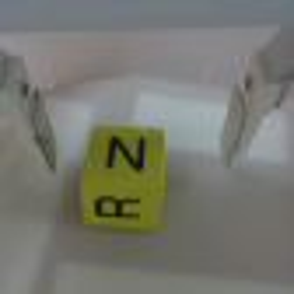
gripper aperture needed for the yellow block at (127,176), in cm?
3.3 centimeters.

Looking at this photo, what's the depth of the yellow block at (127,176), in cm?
15.2 centimeters.

